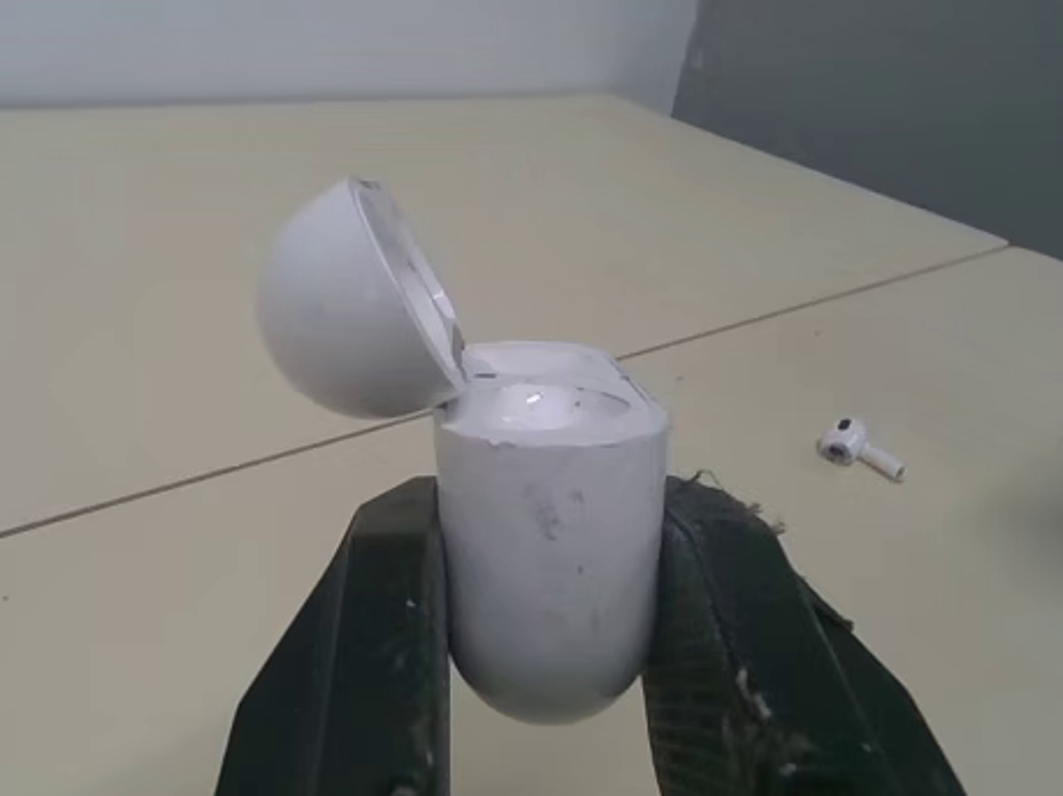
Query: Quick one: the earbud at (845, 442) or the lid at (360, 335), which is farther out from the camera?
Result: The earbud
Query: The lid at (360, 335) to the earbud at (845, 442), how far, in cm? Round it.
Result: 29 cm
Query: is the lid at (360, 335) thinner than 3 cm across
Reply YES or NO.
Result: YES
